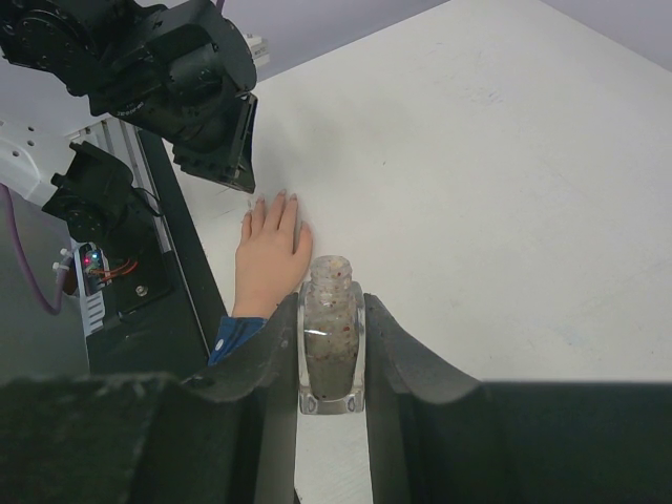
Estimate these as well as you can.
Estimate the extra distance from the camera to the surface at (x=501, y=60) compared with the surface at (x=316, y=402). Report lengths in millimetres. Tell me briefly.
Looks like 534 mm.
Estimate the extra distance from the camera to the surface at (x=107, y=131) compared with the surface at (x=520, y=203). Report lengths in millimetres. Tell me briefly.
Looks like 200 mm.
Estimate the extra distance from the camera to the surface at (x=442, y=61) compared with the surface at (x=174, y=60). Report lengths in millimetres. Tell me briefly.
Looks like 373 mm.
